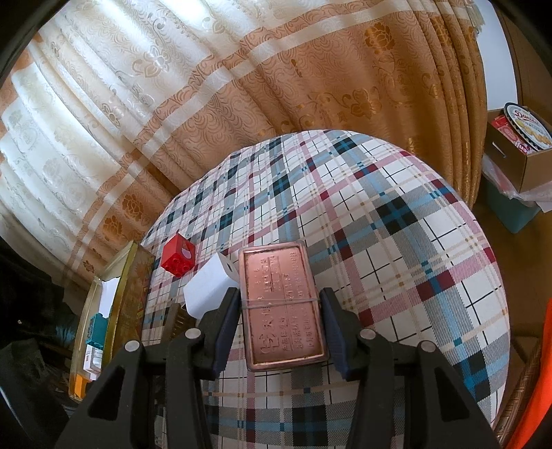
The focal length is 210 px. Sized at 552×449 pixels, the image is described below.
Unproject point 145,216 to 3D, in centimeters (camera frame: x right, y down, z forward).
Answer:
(-39.2, -6.4, 53.9)

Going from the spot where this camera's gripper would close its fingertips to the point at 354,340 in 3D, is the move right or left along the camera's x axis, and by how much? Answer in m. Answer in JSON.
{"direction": "right", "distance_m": 0.029}

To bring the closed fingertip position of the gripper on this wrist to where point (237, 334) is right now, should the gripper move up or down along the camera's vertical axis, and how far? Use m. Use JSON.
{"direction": "down", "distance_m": 0.037}

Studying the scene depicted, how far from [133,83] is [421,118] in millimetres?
673

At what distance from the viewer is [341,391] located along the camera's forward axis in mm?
83

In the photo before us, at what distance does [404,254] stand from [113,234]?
805mm

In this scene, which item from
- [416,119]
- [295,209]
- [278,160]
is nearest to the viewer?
[295,209]

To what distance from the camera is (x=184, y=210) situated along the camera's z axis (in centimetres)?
36.3

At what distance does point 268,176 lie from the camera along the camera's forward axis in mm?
252

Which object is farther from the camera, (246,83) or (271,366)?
(246,83)

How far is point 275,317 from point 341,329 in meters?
0.037

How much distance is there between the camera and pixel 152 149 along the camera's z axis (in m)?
0.398

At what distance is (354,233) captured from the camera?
136 mm

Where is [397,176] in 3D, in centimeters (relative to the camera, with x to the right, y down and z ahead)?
(9.0, -4.6, 13.7)

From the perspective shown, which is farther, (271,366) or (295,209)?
(295,209)

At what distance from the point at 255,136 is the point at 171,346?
0.379m

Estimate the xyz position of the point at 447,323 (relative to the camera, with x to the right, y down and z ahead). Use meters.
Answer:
(0.080, 0.040, 0.070)

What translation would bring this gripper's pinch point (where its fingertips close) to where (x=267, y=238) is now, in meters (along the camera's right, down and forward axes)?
(-0.011, -0.036, 0.061)

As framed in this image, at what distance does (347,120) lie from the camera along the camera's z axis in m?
0.435

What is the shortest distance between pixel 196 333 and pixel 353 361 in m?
0.063

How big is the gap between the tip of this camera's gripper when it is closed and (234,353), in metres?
0.059

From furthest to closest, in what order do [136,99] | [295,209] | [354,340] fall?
[136,99] → [295,209] → [354,340]

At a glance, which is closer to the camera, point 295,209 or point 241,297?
point 241,297

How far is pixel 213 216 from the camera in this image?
28.4 centimetres

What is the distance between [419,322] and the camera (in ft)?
0.263

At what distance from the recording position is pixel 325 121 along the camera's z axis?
1.300 feet

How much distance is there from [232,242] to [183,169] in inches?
13.11
